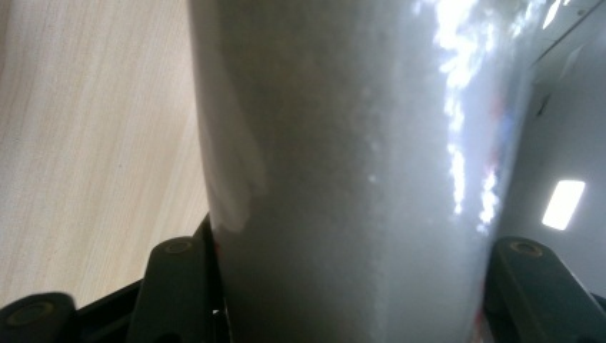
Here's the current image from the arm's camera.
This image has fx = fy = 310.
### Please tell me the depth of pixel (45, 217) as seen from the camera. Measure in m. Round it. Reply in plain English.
Pixel (45, 217) sits about 0.17 m away.

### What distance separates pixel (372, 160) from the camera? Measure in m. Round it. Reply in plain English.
Pixel (372, 160) sits about 0.05 m away.

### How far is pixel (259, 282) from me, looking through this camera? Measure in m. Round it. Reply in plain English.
Estimated at 0.06 m.

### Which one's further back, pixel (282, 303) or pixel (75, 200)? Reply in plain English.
That would be pixel (75, 200).

